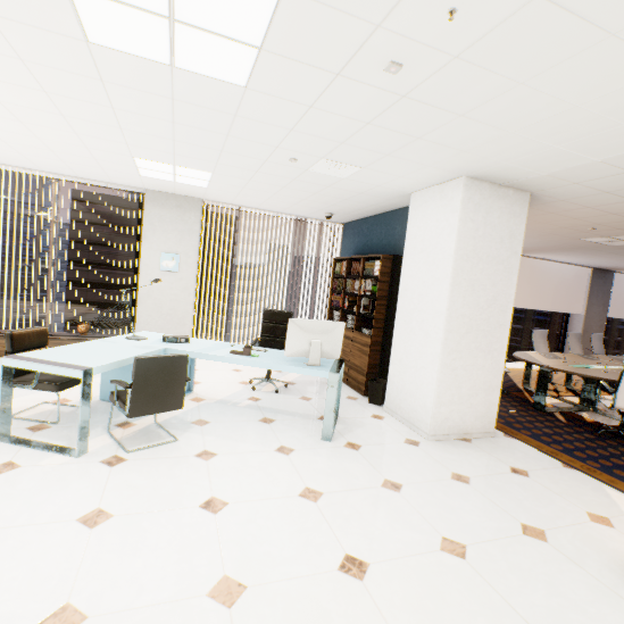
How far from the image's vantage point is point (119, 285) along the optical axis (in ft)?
187

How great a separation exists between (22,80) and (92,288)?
61648 millimetres

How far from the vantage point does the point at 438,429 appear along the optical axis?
426 centimetres

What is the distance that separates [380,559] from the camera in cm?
227

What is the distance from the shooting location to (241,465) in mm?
3207

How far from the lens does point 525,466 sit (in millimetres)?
3825

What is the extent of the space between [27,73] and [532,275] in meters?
83.6

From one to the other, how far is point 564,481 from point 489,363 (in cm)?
137

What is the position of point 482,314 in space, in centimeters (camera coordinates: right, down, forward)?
(200, 3, 429)

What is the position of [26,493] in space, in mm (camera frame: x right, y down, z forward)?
(-1980, 1264, 2508)

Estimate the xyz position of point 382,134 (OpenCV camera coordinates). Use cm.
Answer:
(61, -154, 316)

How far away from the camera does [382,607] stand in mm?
1930

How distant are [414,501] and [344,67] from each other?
10.4ft

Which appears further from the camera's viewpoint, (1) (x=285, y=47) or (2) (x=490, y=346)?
(2) (x=490, y=346)

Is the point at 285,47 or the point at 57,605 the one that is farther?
the point at 285,47

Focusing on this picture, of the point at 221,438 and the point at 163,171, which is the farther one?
the point at 163,171

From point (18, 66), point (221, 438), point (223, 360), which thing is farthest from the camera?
point (223, 360)

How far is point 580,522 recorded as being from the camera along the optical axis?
9.58 feet

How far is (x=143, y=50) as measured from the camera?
2.29 meters

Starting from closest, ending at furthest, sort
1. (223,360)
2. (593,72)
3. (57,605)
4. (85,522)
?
(57,605), (593,72), (85,522), (223,360)

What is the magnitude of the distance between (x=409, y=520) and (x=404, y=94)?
3.03 m

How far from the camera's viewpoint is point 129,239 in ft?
186

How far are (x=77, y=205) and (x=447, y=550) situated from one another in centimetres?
6512
